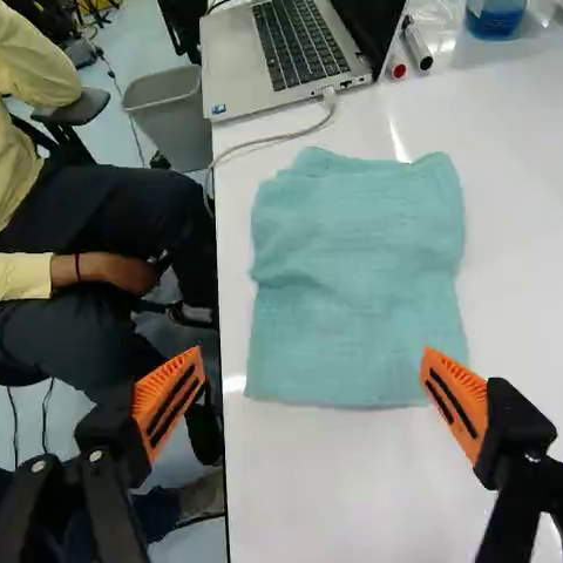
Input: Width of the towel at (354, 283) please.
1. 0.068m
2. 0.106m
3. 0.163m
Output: 3.
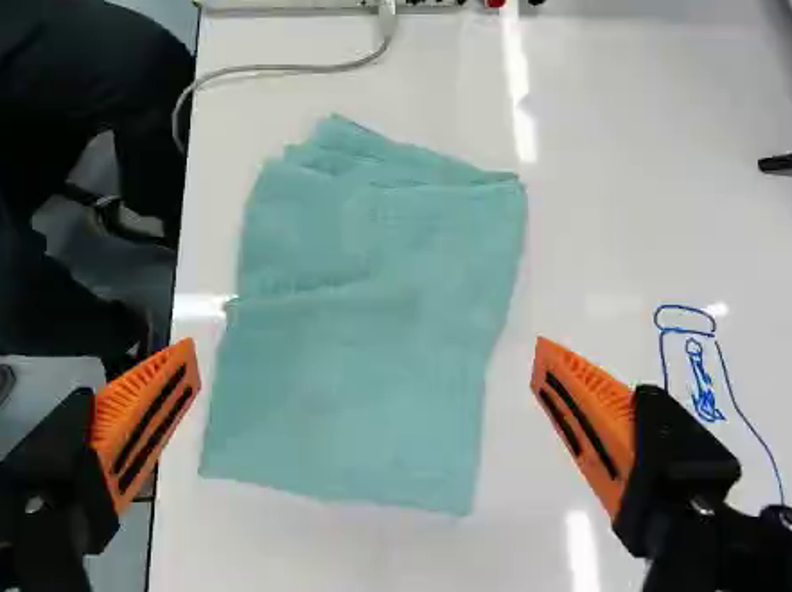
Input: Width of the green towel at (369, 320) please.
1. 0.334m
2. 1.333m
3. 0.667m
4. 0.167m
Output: 4.
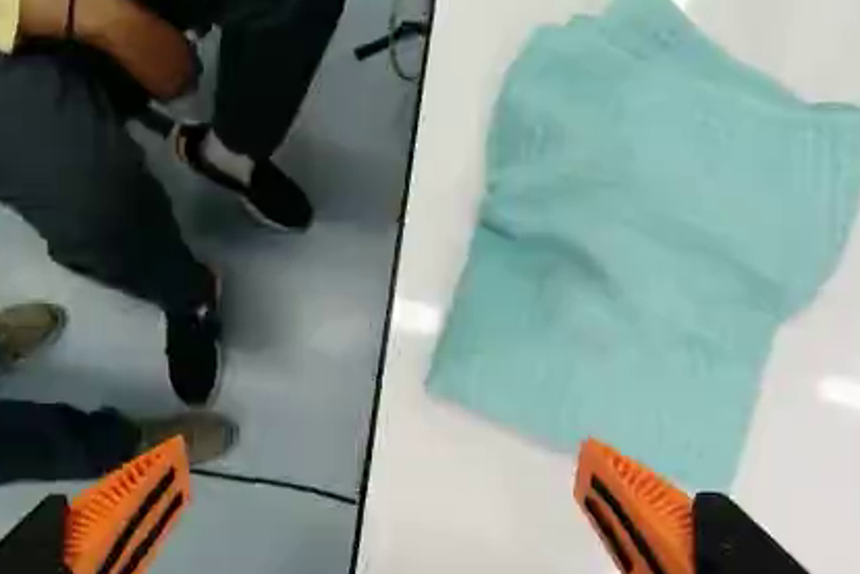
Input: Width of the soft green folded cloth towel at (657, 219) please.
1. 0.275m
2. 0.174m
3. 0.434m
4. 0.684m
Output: 2.
